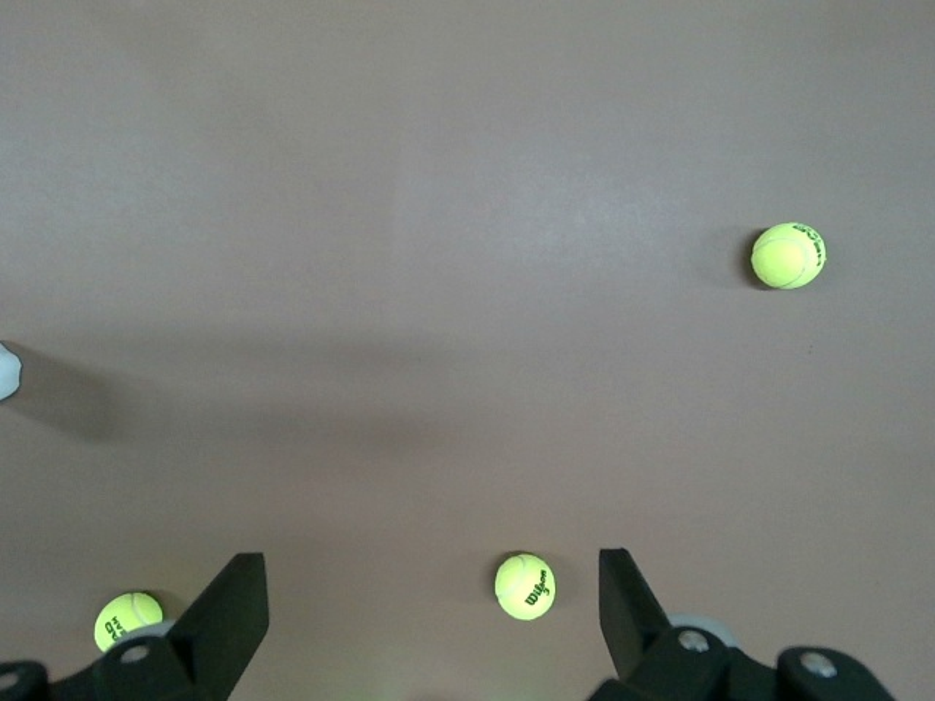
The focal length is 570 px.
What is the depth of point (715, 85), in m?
0.579
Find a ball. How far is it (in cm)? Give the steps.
Pixel: (791, 256)
Endpoints: (774, 226), (802, 284)
Apparent size = √((802 - 774)² + (284 - 226)²) = 64 px
Actual size ≈ 6.4 cm
Depth = focal length · actual size / apparent size = 570 · 6.4 / 64 = 57.0 cm
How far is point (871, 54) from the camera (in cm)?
57.1
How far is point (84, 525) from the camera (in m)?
0.669
